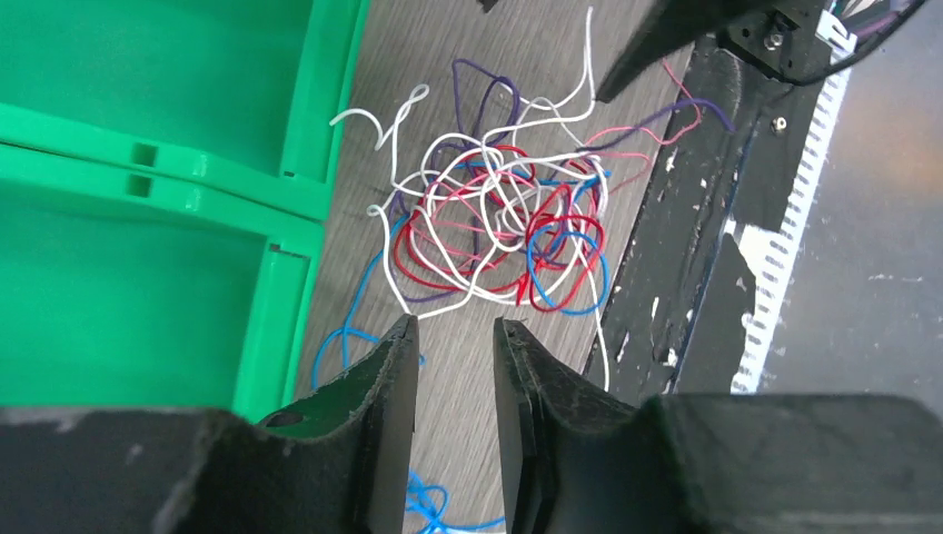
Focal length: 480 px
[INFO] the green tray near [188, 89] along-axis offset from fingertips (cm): 12
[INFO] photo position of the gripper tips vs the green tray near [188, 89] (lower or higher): lower
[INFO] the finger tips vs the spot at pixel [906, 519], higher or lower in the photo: higher
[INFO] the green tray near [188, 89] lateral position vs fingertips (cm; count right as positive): -13
